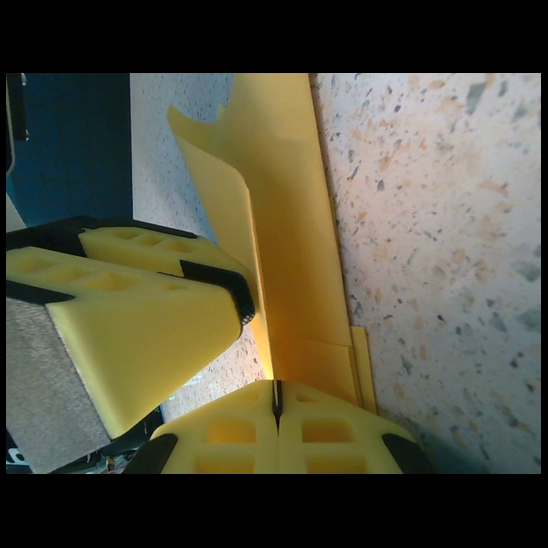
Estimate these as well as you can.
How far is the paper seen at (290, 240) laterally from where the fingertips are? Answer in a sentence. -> I'd say 3 mm to the right.
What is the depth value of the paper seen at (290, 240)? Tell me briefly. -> 96 mm, roughly.
